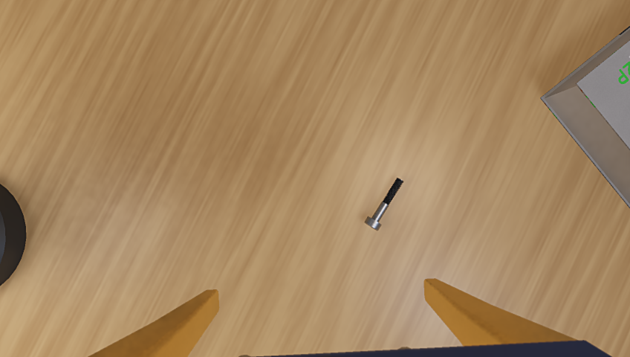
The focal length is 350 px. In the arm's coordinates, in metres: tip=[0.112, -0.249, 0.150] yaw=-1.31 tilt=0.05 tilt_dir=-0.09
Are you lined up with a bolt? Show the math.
Bolt: pixel (383, 205)
Spot straight below the gripper: (316, 250)
Error right in the picture ≈ 0.049 m
Error up in the picture ≈ 0.031 m
Picture right, in the arm's axes = (cos(yaw), sin(yaw)) = (cos(-1.31), sin(-1.31)) = (0.258, -0.966)
Picture up, in the arm's axes = (-sin(yaw), cos(yaw)) = (0.966, 0.258)
Move = error right * picture right + error up * picture up = 0.049 * (0.258, -0.966) + 0.031 * (0.966, 0.258) = (0.043, -0.039) m
Goal = tip + move = (0.112, -0.249) + (0.043, -0.039) = (0.155, -0.288) m
Length of the move = sqrt(0.043^2 + (-0.039)^2) = 0.058 m
Lined up (within 0.02 m)? 0.058 >= 0.02, so no
